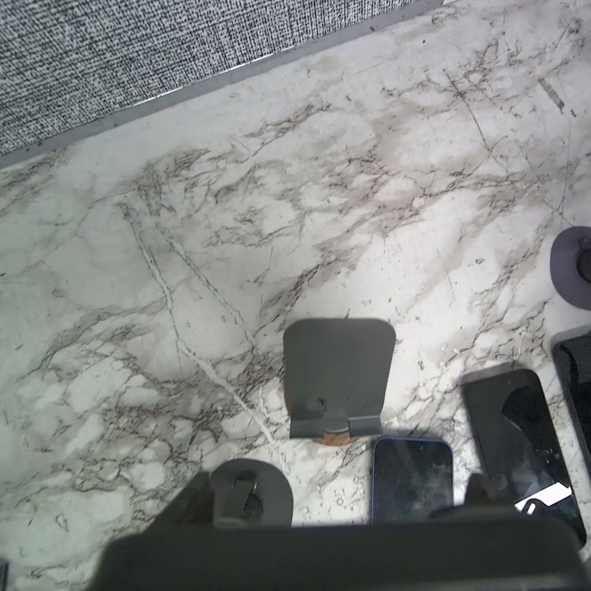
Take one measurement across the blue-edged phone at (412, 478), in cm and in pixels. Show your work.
Physical size ≈ 7.1 cm
Edges: (371, 478), (453, 478)
Apparent size = 453 − 371 = 82 px
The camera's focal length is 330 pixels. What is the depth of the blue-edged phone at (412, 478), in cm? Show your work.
Distance = focal length × physical size ÷ apparent size = 330 × 7.1 ÷ 82 = 28.6 cm
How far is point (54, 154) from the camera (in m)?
0.34
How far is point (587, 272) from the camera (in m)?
0.32
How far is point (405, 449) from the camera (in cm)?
28.8
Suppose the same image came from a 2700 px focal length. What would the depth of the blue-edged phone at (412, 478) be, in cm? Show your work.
Distance = focal length × physical size ÷ apparent size = 2700 × 7.1 ÷ 82 = 233.8 cm
